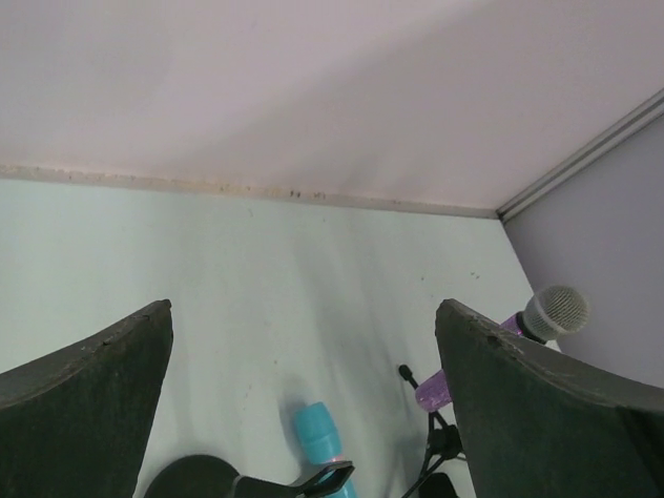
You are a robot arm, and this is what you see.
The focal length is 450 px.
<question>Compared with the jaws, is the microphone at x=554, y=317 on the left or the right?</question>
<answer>right</answer>
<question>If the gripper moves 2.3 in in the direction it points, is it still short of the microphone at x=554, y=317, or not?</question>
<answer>yes</answer>
